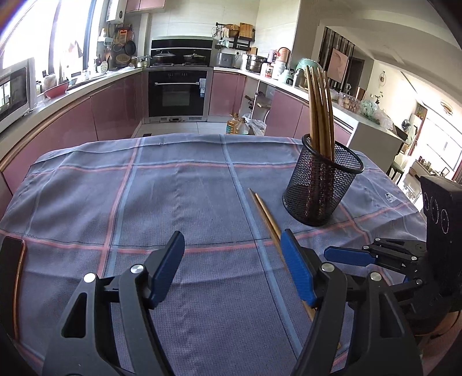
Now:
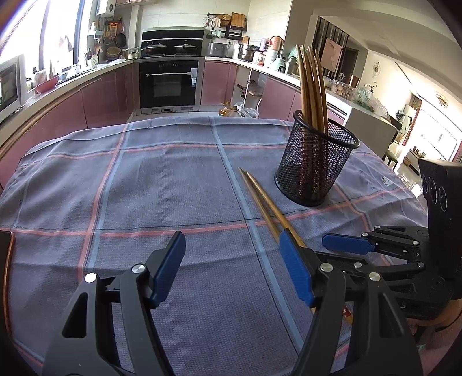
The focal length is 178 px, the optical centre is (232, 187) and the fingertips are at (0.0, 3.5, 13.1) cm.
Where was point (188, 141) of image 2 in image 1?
[200, 159]
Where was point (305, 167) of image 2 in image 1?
[312, 189]
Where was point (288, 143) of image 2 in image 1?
[297, 166]
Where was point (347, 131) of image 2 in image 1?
[352, 153]
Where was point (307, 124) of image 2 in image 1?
[314, 151]
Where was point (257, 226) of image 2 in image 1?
[266, 245]
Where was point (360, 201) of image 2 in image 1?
[363, 219]
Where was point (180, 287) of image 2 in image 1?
[194, 302]
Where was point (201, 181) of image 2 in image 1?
[213, 201]
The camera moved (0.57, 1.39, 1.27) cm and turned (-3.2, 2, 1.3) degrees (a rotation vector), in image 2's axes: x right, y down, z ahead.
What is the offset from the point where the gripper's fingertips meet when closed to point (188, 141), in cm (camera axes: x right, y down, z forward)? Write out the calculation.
In image 1: (200, 159)
Lens distortion: small
Corrected for the turn = (200, 159) rotated by (3.2, -2, -1.3) degrees = (192, 149)
Disparity in y = 149 − 141 = 8 px, too small to triangulate
Depth ≈ 27.7 cm
Right of the camera ≈ -7.1 cm
Down from the camera ≈ -7.5 cm
From the fingertips = (right, down, depth) − fingertips = (-7.1, -7.5, 27.7) − (0.0, 3.5, 13.1) = (-7.1, -11.0, 14.6) cm
Would the fingertips close on that exact spot? no
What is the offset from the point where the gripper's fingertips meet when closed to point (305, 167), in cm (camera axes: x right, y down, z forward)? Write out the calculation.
In image 1: (312, 189)
Lens distortion: too large to triangulate
Depth ≈ 19.0 cm
Right of the camera ≈ 8.3 cm
Down from the camera ≈ -2.3 cm
From the fingertips = (right, down, depth) − fingertips = (8.3, -2.3, 19.0) − (0.0, 3.5, 13.1) = (8.3, -5.8, 5.9) cm
Would the fingertips close on that exact spot? no
